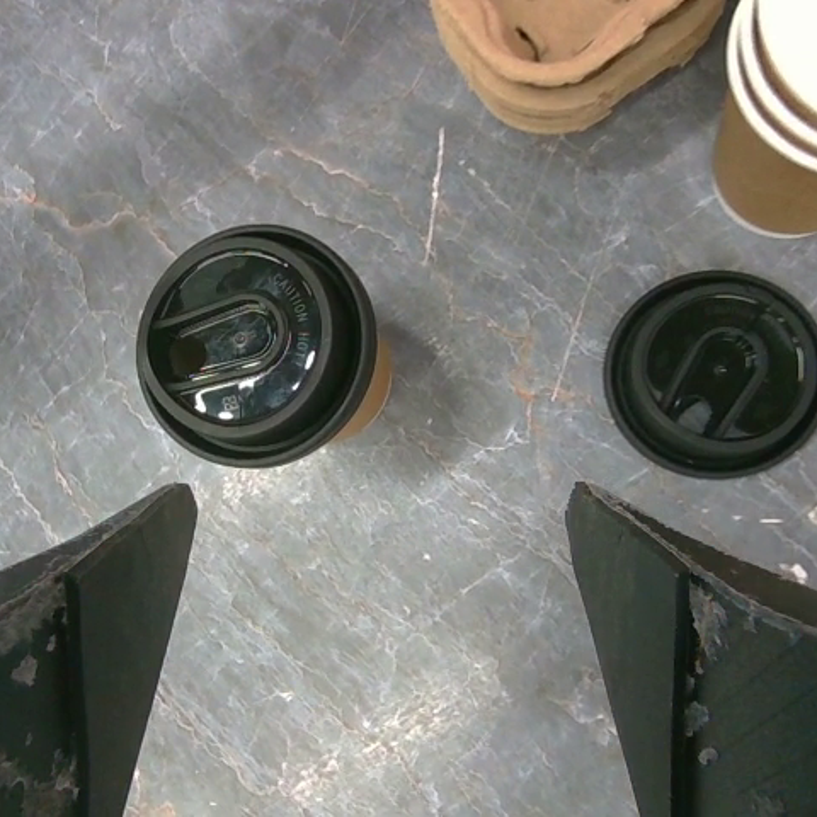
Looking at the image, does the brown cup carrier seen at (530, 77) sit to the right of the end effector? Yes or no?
yes
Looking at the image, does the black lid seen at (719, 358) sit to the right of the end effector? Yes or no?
yes
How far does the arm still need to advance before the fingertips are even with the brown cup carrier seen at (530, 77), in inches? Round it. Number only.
7
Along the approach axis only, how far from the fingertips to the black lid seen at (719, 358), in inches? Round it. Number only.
4
